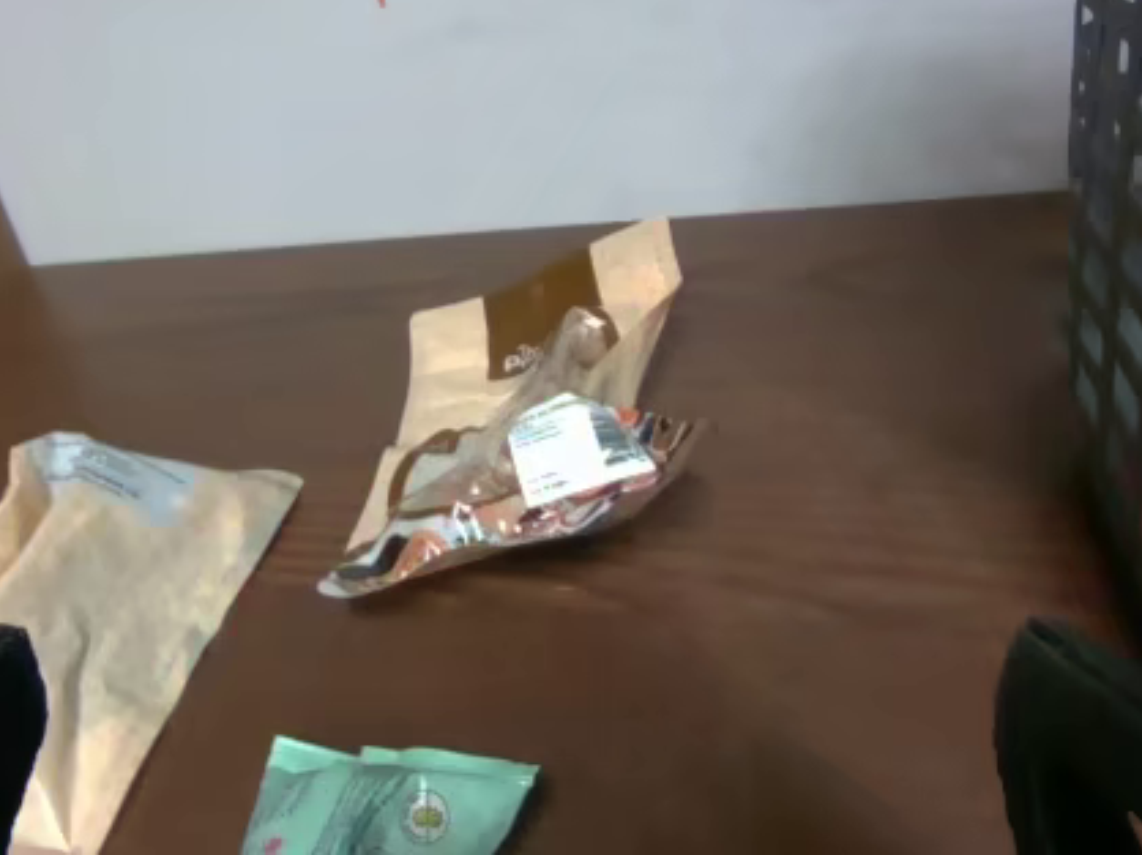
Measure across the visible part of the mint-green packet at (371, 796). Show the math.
Real size ≈ 7.5 cm
Opposite edges: (260, 796), (525, 796)
Size in pixels = 525 − 260 = 265 px
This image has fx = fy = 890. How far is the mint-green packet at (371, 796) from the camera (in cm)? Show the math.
Depth = focal length × real size ÷ size in pixels = 890 × 7.5 ÷ 265 = 25.2 cm
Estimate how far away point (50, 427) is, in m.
0.51
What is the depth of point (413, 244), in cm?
65.1
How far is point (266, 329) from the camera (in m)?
0.57
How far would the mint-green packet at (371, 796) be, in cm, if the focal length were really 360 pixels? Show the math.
Depth = focal length × real size ÷ size in pixels = 360 × 7.5 ÷ 265 = 10.2 cm
